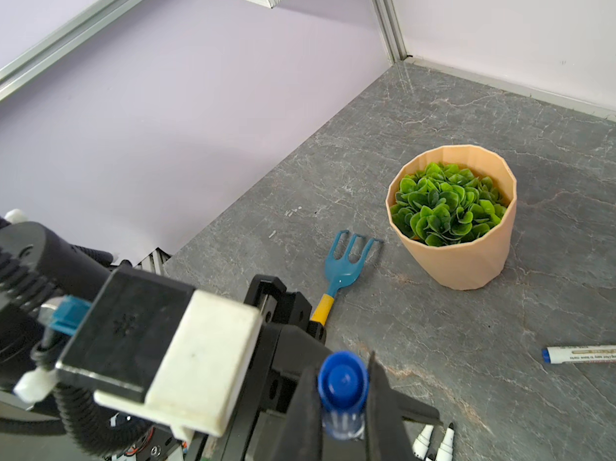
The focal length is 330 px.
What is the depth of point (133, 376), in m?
0.085
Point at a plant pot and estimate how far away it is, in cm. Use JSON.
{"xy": [463, 266], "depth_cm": 35.1}
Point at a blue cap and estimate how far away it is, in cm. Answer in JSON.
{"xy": [345, 377], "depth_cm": 7.9}
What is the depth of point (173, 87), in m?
0.620
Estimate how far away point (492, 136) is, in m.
0.544
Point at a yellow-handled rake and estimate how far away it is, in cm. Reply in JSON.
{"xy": [341, 271], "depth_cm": 48.3}
